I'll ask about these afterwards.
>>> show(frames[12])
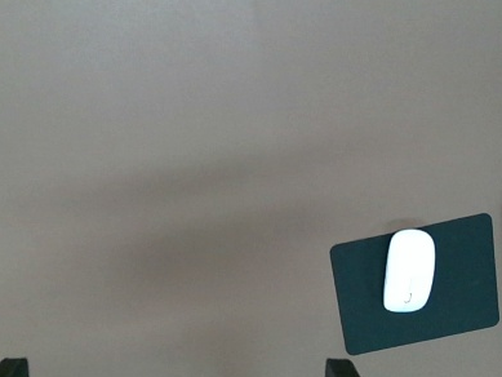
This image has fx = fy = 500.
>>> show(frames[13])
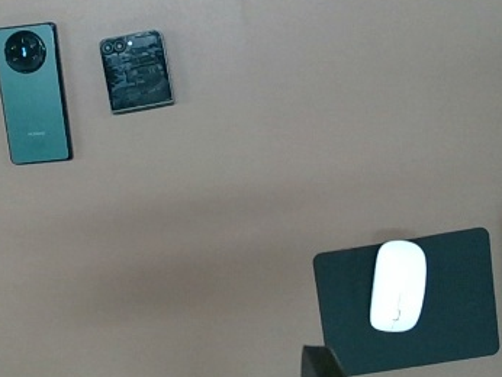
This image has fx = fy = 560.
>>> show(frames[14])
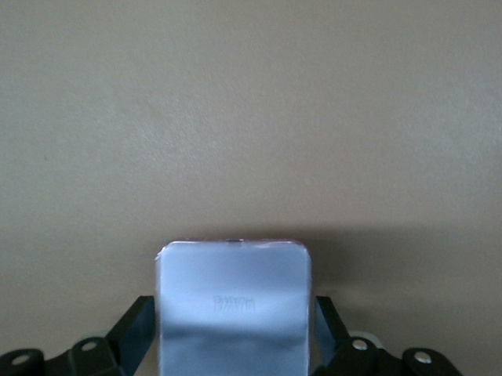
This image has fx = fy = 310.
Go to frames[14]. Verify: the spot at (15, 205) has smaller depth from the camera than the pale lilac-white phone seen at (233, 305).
no
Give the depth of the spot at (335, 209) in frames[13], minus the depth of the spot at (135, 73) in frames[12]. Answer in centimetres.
11.9 cm
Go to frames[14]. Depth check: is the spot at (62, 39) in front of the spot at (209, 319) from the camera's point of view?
no
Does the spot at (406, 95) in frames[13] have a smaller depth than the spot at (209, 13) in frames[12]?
no
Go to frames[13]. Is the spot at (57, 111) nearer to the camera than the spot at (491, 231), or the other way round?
the spot at (57, 111)
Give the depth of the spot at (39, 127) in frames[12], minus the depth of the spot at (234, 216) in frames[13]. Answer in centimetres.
-10.4 cm
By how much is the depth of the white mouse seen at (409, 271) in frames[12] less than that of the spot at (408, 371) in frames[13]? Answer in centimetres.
9.6 cm
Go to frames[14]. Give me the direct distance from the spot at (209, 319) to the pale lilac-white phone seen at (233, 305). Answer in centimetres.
1.2 cm
